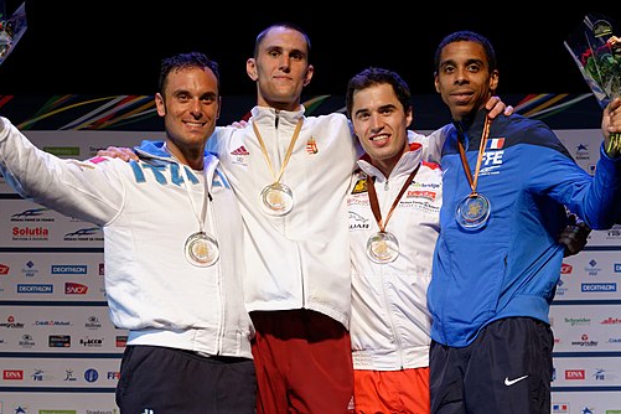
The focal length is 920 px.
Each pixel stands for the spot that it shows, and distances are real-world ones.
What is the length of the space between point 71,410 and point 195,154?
2830 mm

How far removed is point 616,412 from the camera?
5084 millimetres

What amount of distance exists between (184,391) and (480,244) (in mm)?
935

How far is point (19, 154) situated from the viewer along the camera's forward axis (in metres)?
2.33

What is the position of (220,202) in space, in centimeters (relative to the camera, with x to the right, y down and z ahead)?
(-27, -1, 276)

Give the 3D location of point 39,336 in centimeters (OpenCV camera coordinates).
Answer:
(-152, 73, 513)

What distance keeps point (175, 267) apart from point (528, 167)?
1.05 metres

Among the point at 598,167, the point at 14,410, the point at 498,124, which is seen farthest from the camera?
the point at 14,410

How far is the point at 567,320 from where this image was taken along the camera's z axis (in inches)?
204

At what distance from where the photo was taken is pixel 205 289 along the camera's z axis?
2585mm

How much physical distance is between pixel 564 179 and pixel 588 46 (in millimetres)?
365

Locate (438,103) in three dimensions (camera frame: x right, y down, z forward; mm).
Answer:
(727, -589, 5233)

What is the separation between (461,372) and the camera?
8.56 feet

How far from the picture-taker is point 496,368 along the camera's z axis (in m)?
2.51

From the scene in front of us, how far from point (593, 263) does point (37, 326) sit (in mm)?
3165

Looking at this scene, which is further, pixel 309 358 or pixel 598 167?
pixel 309 358

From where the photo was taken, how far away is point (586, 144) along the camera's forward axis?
207 inches

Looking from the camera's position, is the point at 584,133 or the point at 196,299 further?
the point at 584,133

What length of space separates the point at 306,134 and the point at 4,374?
290 cm

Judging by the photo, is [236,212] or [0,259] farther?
[0,259]

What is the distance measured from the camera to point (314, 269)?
278cm

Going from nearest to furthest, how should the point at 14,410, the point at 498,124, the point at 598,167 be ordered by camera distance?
the point at 598,167 → the point at 498,124 → the point at 14,410

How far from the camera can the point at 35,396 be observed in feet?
16.7
